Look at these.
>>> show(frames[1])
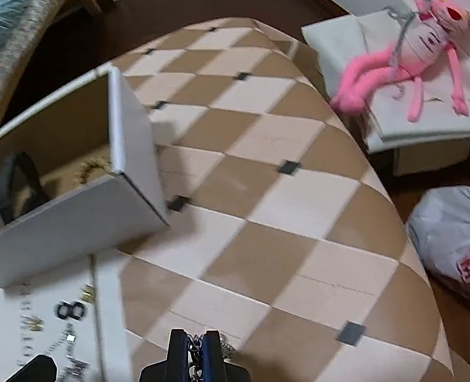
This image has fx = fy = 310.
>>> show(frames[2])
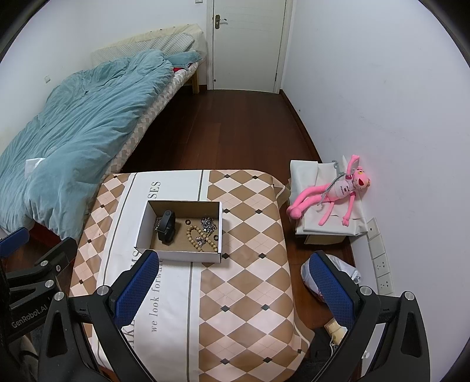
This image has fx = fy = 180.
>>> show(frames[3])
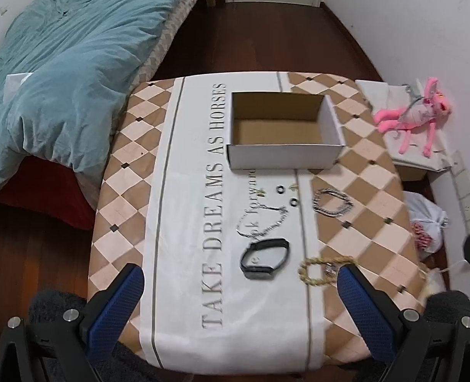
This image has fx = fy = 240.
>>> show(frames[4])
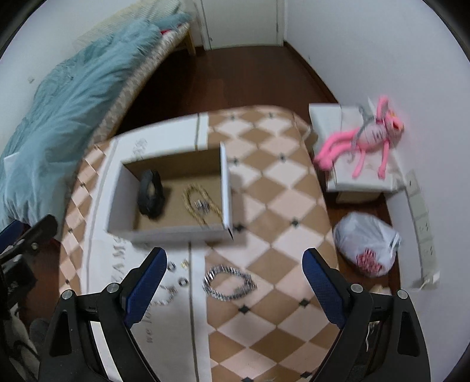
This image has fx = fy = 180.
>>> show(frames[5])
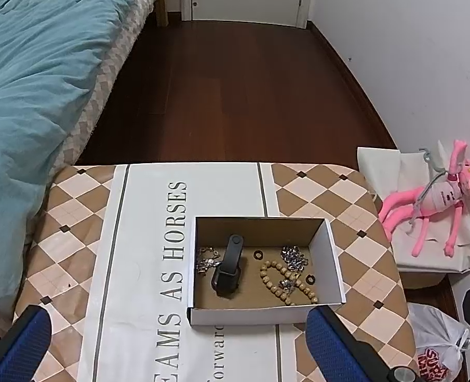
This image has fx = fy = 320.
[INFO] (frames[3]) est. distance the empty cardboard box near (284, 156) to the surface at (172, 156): 19.9 cm.
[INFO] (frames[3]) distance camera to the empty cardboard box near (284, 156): 35.8 cm.
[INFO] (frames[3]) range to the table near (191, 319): 29.4 cm.
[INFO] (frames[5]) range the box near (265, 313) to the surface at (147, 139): 103.0 cm.
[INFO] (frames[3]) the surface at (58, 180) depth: 43.3 cm.
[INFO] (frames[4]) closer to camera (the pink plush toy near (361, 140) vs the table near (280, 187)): The table.
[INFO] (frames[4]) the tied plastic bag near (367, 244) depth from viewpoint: 48.8 cm.
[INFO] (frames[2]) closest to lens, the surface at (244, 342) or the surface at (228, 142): The surface at (244, 342).
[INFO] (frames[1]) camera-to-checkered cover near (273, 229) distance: 20.0 cm.
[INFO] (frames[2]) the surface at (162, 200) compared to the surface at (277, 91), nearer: The surface at (162, 200).
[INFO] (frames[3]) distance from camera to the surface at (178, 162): 41.0 cm.
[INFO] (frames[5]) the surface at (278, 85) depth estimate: 158.8 cm.
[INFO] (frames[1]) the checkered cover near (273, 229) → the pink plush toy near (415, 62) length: 62.5 cm.
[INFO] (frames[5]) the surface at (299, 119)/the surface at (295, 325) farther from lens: The surface at (299, 119).
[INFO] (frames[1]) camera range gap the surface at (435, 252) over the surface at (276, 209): 29.0 cm.
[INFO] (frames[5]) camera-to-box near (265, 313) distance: 34.1 cm.
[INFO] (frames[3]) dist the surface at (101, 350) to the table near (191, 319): 26.2 cm.
